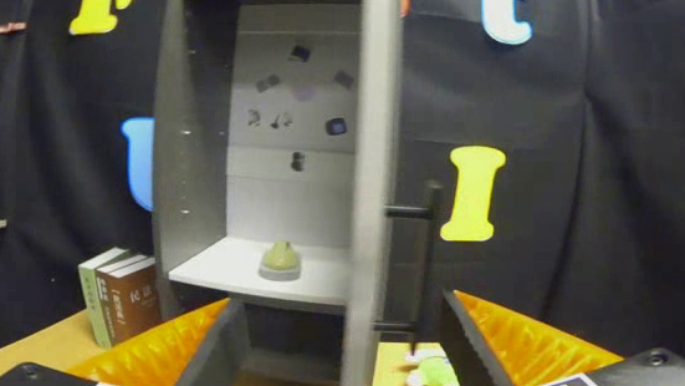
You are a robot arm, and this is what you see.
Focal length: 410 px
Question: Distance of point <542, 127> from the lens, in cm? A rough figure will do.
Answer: 105 centimetres

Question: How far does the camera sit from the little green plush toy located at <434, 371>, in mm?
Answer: 739 millimetres

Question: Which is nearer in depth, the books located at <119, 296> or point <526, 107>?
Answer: The books located at <119, 296>

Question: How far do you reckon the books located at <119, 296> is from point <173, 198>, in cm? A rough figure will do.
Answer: 30 centimetres

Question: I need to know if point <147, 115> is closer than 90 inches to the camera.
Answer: Yes

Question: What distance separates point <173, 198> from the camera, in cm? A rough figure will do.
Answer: 67 centimetres

